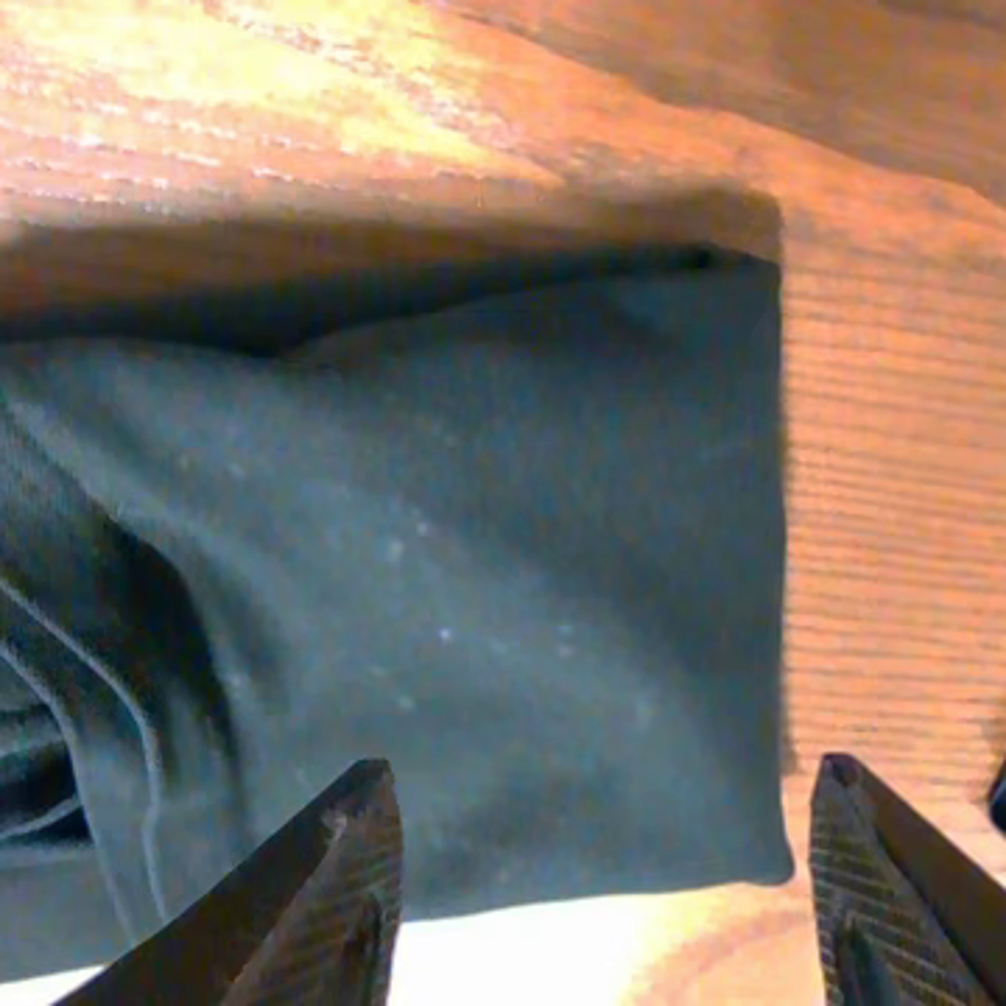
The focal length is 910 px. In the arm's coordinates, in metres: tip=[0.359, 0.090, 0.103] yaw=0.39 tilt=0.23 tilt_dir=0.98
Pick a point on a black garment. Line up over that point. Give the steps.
Black garment: at (141, 574)
Where the gripper would land: (509, 522)
Offset right in the image ≈ -0.077 m
Offset up in the image ≈ -0.011 m
Image right, in the arm's axes = (cos(yaw), sin(yaw)) = (cos(0.39), sin(0.39)) = (0.925, 0.380)
Image up, in the arm's axes = (-sin(yaw), cos(yaw)) = (-0.380, 0.925)
Move = offset right × image right + offset up × image up = -0.077 × (0.925, 0.380) + (-0.011) × (-0.380, 0.925) = (-0.067, -0.039) m
Goal = tip + move = (0.359, 0.090) + (-0.067, -0.039) = (0.292, 0.051) m
Distance to move = √((-0.067)² + (-0.039)²) = 0.078 m
Lined up already (within 0.02 m)? 0.078 ≥ 0.02, so no
